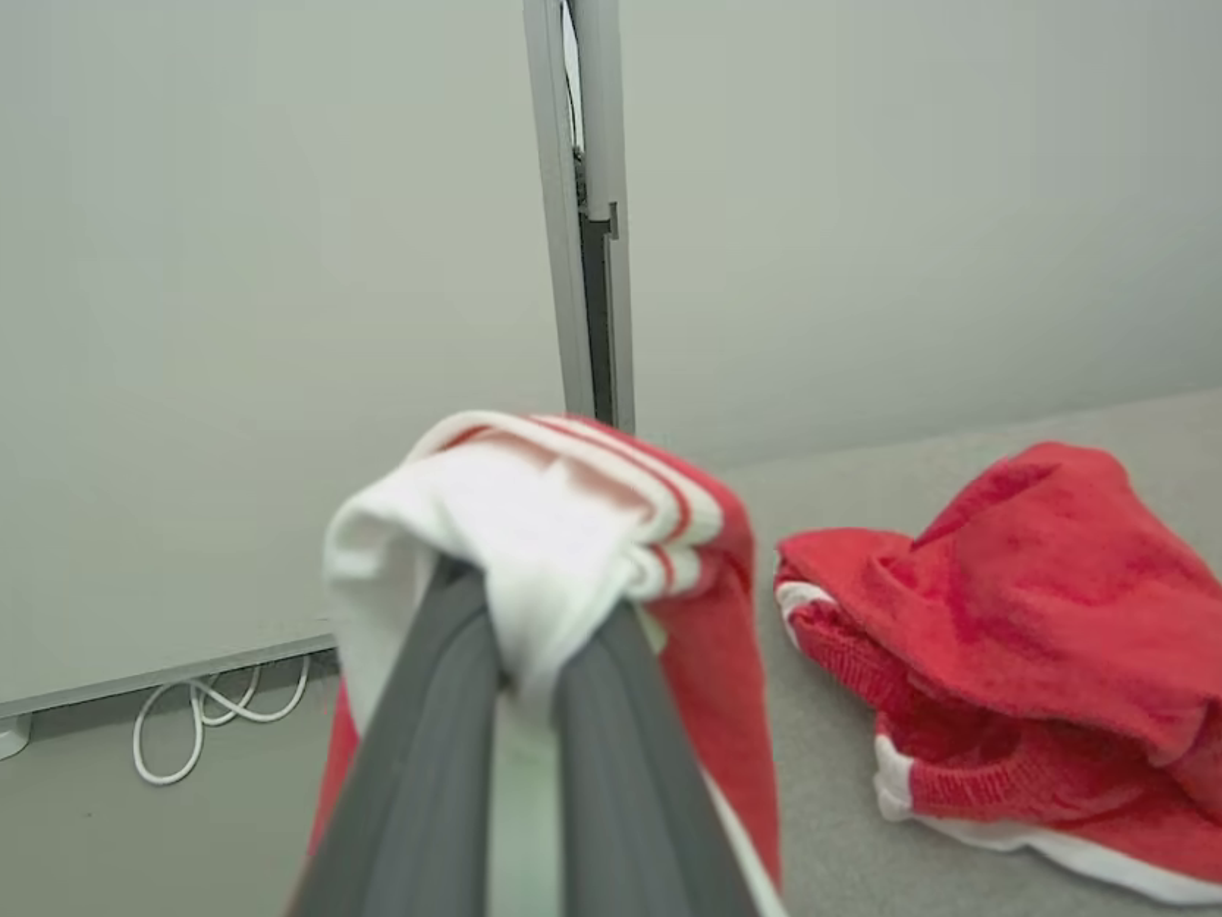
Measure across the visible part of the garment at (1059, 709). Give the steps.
Actual span ≈ 12.3 cm
Edges: (926, 822), (1215, 579)
Span in pixels = √((1215 − 926)² + (822 − 579)²) = 378 px
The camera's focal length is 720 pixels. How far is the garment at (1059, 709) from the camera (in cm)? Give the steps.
Depth = focal length × actual span ÷ span in pixels = 720 × 12.3 ÷ 378 = 23.4 cm
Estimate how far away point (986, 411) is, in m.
0.84
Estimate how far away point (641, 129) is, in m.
0.64
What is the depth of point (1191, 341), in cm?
84.3
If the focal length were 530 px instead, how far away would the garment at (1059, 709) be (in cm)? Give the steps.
Depth = focal length × actual span ÷ span in pixels = 530 × 12.3 ÷ 378 = 17.2 cm
